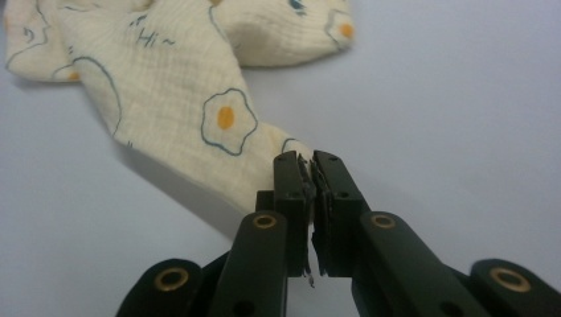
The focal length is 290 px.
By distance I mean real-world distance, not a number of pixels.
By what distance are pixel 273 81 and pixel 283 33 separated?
0.03 meters

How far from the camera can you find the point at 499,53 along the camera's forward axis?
0.673 ft

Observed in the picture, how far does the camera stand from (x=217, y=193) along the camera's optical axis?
4.79 inches

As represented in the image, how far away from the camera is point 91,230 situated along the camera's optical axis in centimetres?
14.3

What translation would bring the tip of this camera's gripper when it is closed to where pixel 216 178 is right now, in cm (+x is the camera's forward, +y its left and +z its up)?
(1.2, 3.6, -0.2)

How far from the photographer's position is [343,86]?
19.0 centimetres

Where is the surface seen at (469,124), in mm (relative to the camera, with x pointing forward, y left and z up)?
(175, -116, 20)

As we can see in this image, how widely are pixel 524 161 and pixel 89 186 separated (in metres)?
0.24

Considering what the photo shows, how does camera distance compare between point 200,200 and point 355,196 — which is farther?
point 200,200

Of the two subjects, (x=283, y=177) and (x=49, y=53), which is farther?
(x=49, y=53)

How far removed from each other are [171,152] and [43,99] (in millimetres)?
114

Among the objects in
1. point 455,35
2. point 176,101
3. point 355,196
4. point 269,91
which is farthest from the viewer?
point 455,35

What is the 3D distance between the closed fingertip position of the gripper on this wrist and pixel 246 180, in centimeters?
2.5

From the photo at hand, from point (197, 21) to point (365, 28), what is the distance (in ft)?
0.41

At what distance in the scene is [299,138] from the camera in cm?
16.9

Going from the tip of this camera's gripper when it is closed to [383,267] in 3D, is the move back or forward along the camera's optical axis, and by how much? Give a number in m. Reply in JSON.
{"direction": "back", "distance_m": 0.054}

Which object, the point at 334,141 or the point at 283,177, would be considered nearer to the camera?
the point at 283,177

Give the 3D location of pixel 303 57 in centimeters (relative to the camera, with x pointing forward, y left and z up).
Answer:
(19.3, -1.6, 6.8)

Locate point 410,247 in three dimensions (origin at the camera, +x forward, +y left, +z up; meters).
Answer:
(0.062, -0.028, -0.019)

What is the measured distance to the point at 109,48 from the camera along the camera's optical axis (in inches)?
6.71

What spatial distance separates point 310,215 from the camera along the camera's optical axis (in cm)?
8.1

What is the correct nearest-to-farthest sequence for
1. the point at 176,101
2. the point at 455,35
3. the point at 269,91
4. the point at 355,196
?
the point at 355,196 < the point at 176,101 < the point at 269,91 < the point at 455,35

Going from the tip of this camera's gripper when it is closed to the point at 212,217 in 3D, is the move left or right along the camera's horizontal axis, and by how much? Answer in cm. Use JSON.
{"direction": "left", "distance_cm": 4.3}

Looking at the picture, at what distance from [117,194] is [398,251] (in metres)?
0.14

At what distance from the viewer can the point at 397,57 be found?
0.667 ft

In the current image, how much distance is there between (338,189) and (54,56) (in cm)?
21.7

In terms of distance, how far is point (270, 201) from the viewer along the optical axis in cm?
8.7
